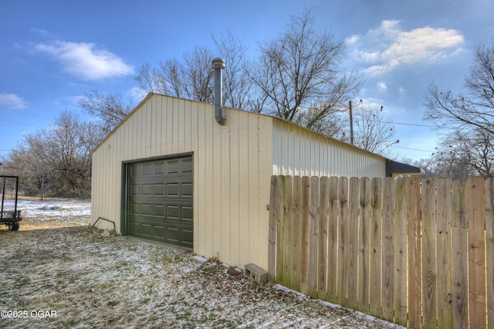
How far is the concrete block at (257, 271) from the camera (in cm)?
365.6
